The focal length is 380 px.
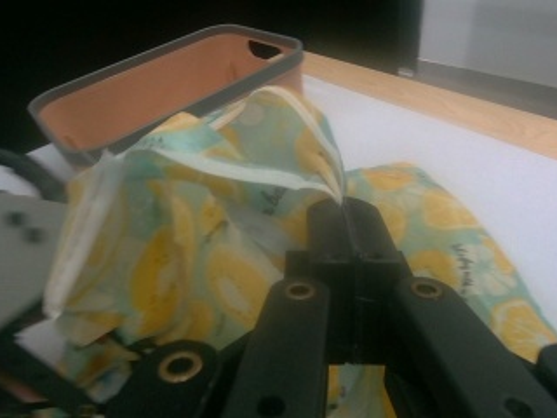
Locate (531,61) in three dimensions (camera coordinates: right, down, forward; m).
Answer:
(0.945, -0.550, 1.336)

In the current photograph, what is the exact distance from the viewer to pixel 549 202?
0.285 metres

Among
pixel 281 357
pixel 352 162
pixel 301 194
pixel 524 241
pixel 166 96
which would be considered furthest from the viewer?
pixel 166 96

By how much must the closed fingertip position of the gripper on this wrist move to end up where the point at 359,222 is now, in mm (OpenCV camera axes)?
(4, -3, -17)

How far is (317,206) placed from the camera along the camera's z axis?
0.106 m

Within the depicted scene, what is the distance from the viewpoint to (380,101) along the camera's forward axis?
45.0 cm

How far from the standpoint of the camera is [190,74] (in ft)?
1.743

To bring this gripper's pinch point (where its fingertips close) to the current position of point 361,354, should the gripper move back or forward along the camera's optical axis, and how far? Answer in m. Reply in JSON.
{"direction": "back", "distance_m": 0.036}

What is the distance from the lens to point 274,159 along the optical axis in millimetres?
112

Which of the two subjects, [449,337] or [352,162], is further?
[352,162]

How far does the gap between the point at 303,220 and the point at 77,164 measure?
0.286 meters

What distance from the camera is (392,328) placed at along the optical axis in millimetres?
72

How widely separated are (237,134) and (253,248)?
0.034 meters

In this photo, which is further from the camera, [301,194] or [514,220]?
[514,220]

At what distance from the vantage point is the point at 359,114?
0.438m

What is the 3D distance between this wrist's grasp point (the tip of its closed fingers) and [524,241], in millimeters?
222

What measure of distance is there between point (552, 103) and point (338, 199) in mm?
1630

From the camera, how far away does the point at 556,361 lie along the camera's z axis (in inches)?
2.10

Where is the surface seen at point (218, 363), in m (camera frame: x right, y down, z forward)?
(-0.009, 0.023, 0.058)

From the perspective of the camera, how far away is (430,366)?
54 mm

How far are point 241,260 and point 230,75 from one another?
0.497m

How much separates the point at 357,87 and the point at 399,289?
482 mm

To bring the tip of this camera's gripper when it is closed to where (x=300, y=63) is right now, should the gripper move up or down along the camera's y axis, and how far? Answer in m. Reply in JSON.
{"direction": "up", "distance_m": 0.163}

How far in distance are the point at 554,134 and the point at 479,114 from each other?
7.9cm

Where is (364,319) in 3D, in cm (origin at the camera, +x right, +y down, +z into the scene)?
(1.8, 2.2, 7.5)

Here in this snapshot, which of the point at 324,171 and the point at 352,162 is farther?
the point at 352,162

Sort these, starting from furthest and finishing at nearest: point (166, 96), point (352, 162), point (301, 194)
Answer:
point (166, 96)
point (352, 162)
point (301, 194)
